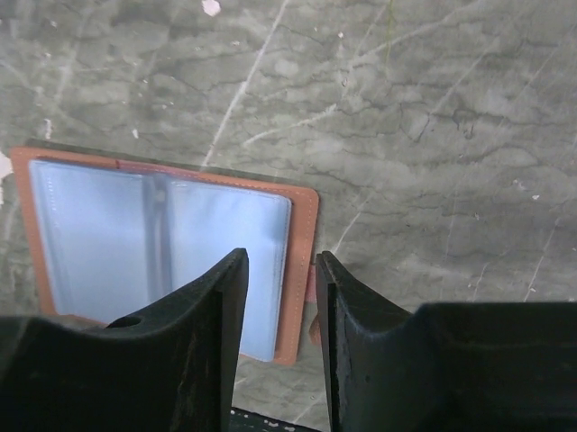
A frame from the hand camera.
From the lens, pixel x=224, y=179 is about 17 cm away.
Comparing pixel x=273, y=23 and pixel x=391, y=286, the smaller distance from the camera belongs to pixel x=273, y=23.
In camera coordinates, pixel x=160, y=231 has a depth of 18 cm.
